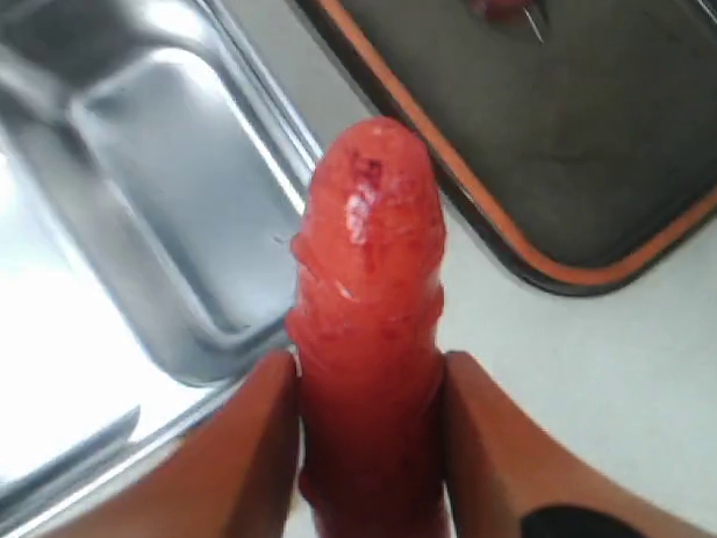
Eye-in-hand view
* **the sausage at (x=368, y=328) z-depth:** 3.4 inches
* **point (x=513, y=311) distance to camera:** 9.7 inches
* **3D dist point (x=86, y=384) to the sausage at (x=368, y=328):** 7.8 inches
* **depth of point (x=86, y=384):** 9.6 inches
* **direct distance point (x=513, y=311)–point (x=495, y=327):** 0.4 inches
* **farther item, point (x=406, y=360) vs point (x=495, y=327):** point (x=495, y=327)
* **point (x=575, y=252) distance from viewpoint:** 9.6 inches
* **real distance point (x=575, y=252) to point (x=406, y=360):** 7.0 inches
